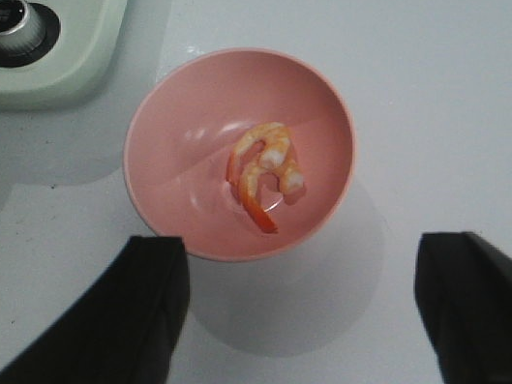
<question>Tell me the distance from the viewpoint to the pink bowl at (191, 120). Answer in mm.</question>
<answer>320 mm</answer>
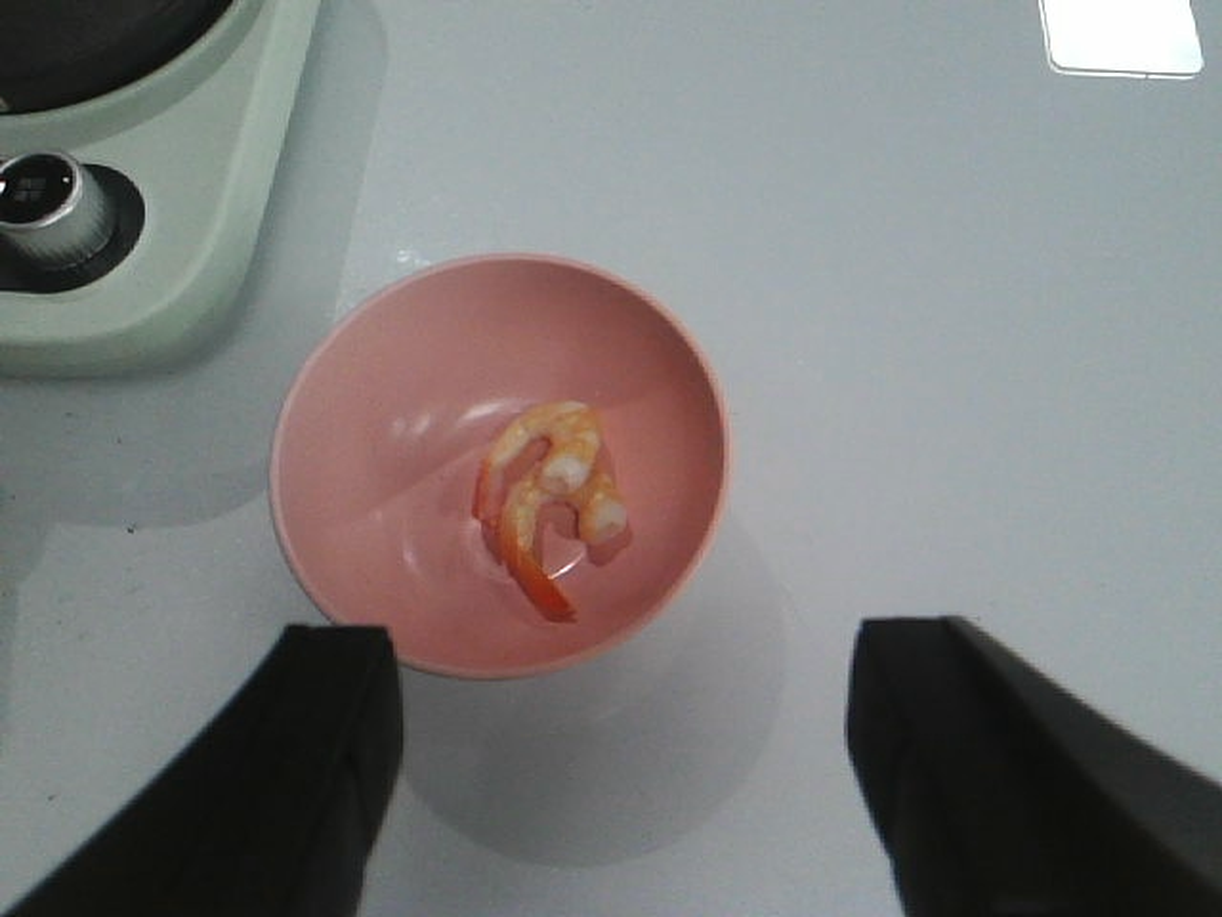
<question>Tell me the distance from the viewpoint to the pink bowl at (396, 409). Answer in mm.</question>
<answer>318 mm</answer>
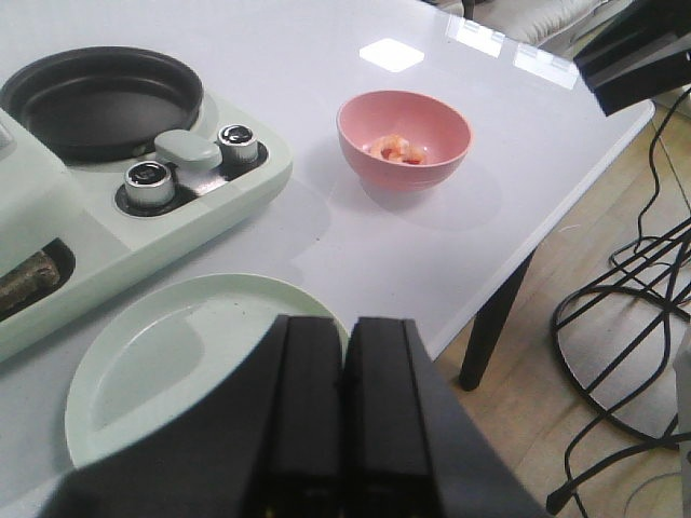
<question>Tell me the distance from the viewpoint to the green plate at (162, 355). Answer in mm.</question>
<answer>374 mm</answer>
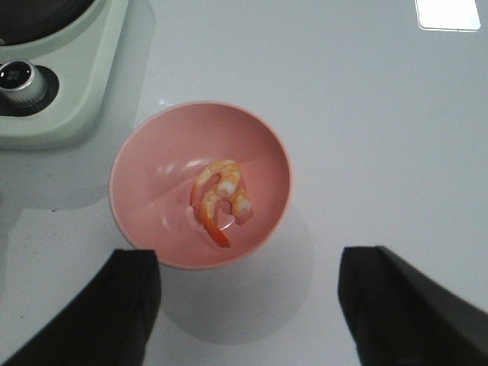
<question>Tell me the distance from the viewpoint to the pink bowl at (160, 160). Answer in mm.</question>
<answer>319 mm</answer>
